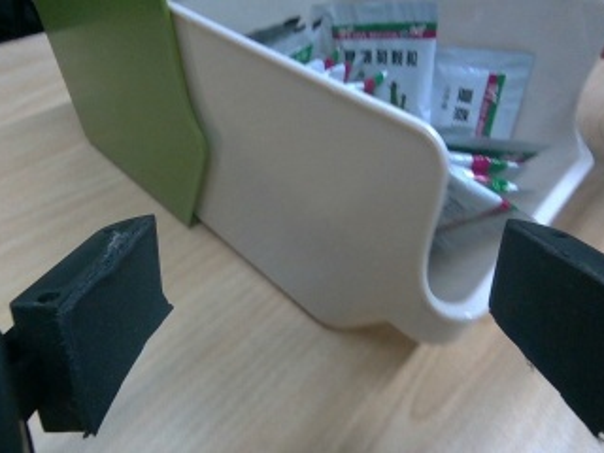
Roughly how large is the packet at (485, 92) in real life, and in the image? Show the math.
True span: about 4.2 cm
Edges: (432, 88), (520, 96)
Span in the image = sqrt((520 - 432)^2 + (96 - 88)^2) = 88 px
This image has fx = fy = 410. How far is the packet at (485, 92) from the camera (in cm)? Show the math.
Depth = focal length * true span / span in the image = 410 * 4.2 / 88 = 19.6 cm
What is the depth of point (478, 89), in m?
0.203
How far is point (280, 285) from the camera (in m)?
0.191
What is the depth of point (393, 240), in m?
0.118
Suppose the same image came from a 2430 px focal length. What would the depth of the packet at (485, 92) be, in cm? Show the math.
Depth = focal length * true span / span in the image = 2430 * 4.2 / 88 = 116.0 cm
